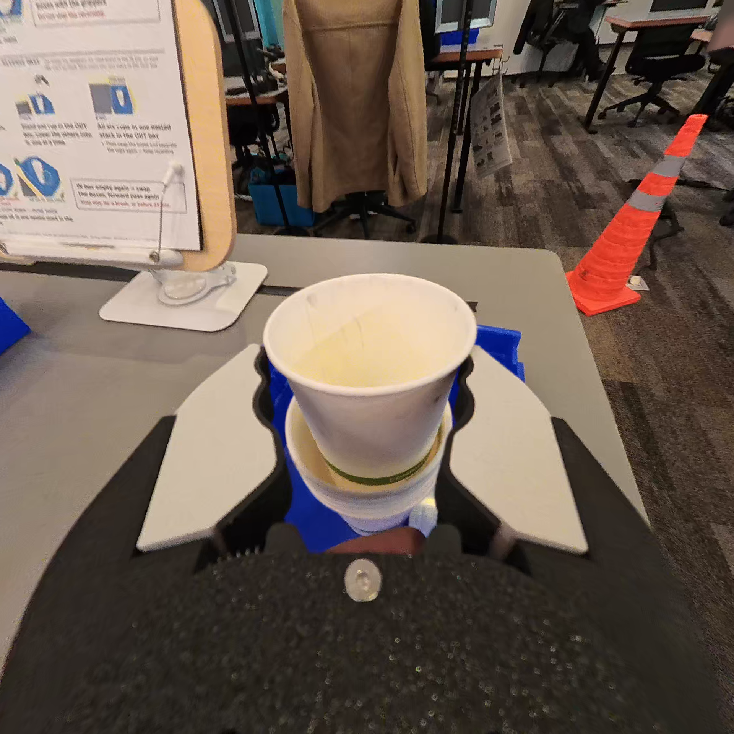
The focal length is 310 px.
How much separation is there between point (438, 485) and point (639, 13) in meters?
4.825

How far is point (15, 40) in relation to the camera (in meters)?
0.286

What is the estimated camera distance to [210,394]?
94 mm

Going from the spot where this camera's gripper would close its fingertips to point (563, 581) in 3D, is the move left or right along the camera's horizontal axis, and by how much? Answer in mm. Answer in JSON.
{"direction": "right", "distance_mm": 34}

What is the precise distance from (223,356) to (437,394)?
14.25 inches

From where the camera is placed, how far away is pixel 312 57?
117.8 cm

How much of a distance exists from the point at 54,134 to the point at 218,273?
231 mm

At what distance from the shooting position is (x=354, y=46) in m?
1.151

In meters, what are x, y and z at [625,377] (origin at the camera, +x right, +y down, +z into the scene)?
(1.019, 0.043, 1.213)

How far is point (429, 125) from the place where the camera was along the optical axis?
11.416 ft

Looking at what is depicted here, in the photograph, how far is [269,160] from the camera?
1.654 metres

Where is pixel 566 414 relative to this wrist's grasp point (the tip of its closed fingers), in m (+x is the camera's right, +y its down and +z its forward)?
(0.210, 0.059, 0.179)

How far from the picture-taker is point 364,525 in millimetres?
200

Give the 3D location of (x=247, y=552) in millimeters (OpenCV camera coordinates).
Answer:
(-27, 41, 68)

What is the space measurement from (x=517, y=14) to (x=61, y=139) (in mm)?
6640

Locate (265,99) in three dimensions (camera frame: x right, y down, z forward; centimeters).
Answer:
(-59.4, -157.2, 180.8)

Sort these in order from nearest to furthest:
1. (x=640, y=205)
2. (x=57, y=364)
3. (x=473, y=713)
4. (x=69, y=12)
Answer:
(x=473, y=713) < (x=69, y=12) < (x=57, y=364) < (x=640, y=205)

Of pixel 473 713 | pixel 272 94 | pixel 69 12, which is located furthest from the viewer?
pixel 272 94

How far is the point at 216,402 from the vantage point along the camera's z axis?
9.1 cm

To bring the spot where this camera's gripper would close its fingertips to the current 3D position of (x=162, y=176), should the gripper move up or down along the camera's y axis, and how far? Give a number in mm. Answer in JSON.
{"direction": "up", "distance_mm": 179}

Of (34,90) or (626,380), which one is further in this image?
(626,380)

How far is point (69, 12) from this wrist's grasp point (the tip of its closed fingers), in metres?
0.421

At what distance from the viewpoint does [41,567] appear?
258 millimetres

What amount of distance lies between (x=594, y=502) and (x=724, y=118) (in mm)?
5078

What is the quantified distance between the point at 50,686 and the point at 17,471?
42.1 centimetres

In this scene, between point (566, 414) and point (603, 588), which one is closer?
point (603, 588)

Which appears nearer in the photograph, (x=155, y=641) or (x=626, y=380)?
(x=155, y=641)
